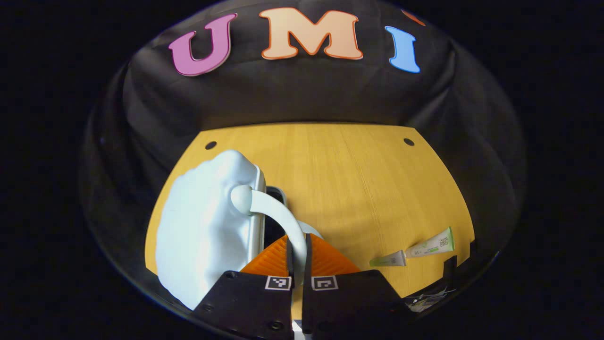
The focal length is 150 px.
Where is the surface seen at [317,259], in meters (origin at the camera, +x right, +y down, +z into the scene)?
(0.012, 0.072, 0.092)

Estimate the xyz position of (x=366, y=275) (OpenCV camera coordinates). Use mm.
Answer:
(38, 68, 61)

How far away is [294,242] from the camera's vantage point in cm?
11.5

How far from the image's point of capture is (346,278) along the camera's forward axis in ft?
0.203

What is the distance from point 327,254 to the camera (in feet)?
0.330

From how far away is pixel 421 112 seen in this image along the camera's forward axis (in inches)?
17.34

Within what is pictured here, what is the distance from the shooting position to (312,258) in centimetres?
9.4

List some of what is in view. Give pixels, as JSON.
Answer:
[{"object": "wooden table", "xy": [358, 189]}]

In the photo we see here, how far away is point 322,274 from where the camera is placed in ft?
0.243

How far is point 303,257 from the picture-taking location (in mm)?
105

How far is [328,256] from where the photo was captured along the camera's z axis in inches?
3.80
